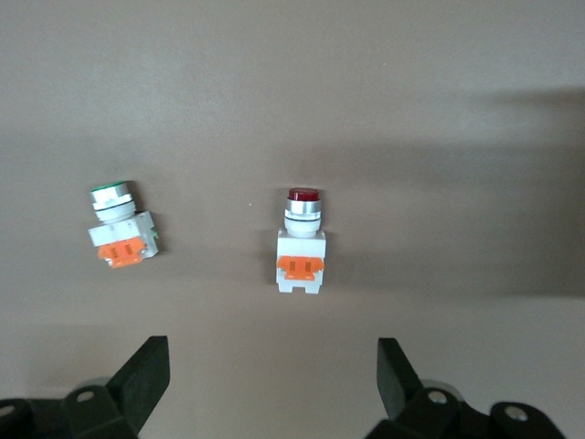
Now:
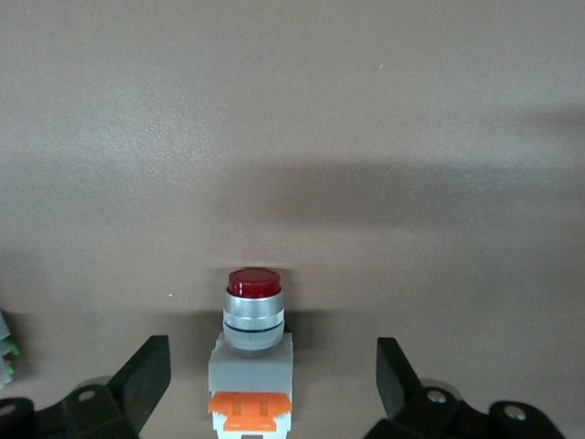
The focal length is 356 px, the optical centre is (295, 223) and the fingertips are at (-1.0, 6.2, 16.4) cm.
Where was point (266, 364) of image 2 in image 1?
[310, 240]
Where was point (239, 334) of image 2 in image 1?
[294, 222]
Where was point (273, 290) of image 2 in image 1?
[315, 198]
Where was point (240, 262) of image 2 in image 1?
[294, 185]
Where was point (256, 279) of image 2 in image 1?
[305, 191]
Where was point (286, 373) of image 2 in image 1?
[321, 246]
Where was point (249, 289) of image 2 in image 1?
[302, 196]
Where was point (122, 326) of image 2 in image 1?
[220, 222]
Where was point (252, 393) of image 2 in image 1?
[302, 257]
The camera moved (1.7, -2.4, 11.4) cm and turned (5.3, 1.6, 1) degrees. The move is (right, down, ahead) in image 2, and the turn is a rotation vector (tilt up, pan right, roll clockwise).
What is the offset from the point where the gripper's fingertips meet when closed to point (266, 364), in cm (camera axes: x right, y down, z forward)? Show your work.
Same point in image 1: (310, 240)
Lens distortion: small
With the camera's turn undone = (310, 240) rotated by (-5.3, -1.6, -1) degrees = (301, 273)
Disparity in y = 273 − 364 = -91 px
Pixels from centre = 273 − 223 = 50 px
Depth = (focal length × move down − pixels from centre × move ahead) ÷ disparity = (356 × (-2.4) − 50 × 11.4) ÷ (-91) = (-854.4 − 570) ÷ (-91) = -1424.4 ÷ (-91) = 15.7 cm
Right of the camera = (x − centre x) × depth ÷ focal length = (266 − 295) × 15.7 ÷ 356 = -1.3 cm
Down from the camera = (y − centre y) × depth ÷ focal length = (364 − 223) × 15.7 ÷ 356 = 6.2 cm
Offset = (right, down, depth) − fingertips = (-1.3, 6.2, 15.7) − (-1.0, 6.2, 16.4) = (-0.3, 0.0, -0.7) cm
Between the fingers? yes
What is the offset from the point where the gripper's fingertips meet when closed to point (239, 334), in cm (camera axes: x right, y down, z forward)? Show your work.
Same point in image 1: (294, 222)
Lens distortion: small
With the camera's turn undone = (294, 222) rotated by (-5.3, -1.6, -1) degrees = (284, 255)
Disparity in y = 255 − 334 = -79 px
Pixels from centre = 255 − 223 = 32 px
Depth = (focal length × move down − pixels from centre × move ahead) ÷ disparity = (356 × (-2.4) − 32 × 11.4) ÷ (-79) = (-854.4 − 364.8) ÷ (-79) = -1219.2 ÷ (-79) = 15.4 cm
Right of the camera = (x − centre x) × depth ÷ focal length = (239 − 295) × 15.4 ÷ 356 = -2.4 cm
Down from the camera = (y − centre y) × depth ÷ focal length = (334 − 223) × 15.4 ÷ 356 = 4.8 cm
Offset = (right, down, depth) − fingertips = (-2.4, 4.8, 15.4) − (-1.0, 6.2, 16.4) = (-1.4, -1.4, -1.0) cm
Between the fingers? maybe
